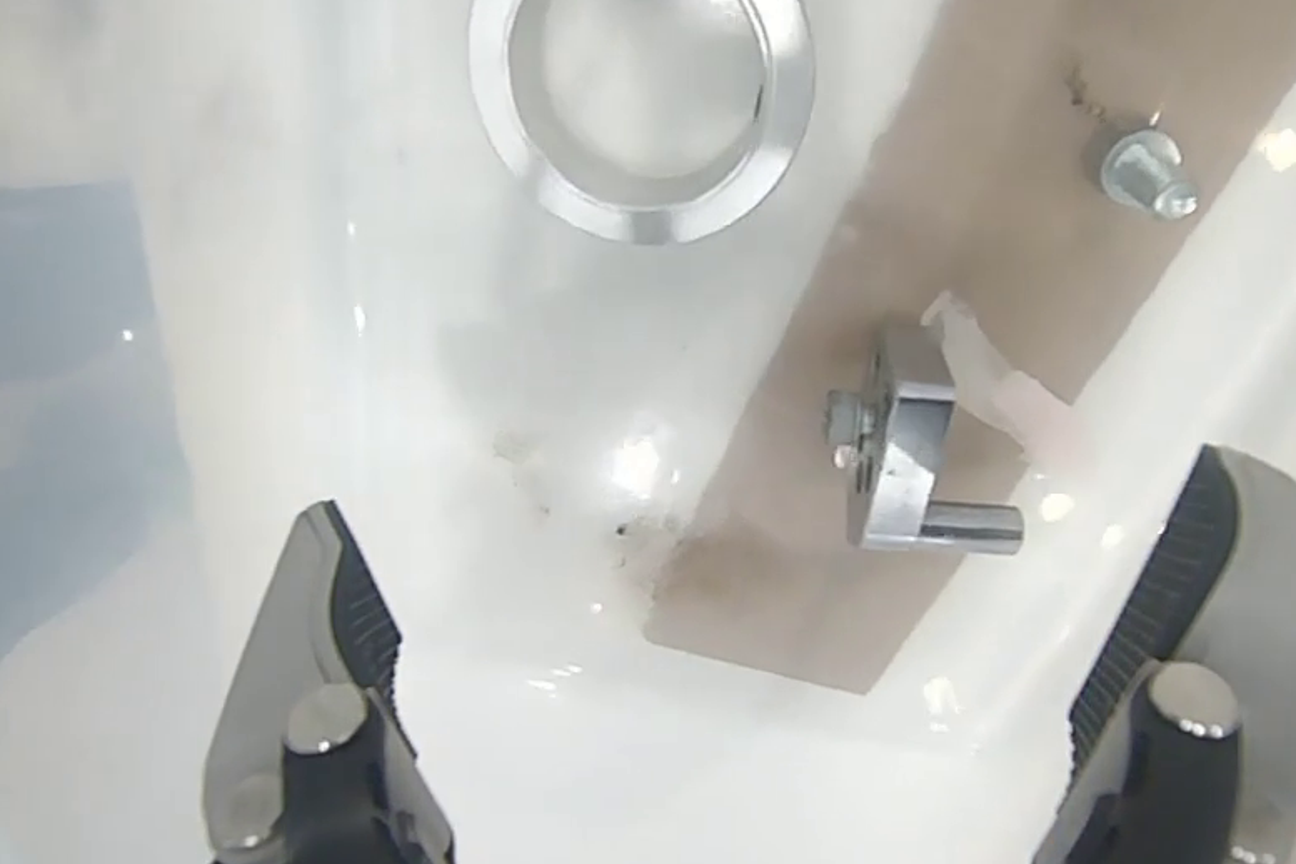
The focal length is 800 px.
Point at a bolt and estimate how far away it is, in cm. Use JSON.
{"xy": [1145, 172], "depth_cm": 12.6}
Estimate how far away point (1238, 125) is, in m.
0.132
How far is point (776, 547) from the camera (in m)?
0.184
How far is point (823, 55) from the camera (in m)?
0.124
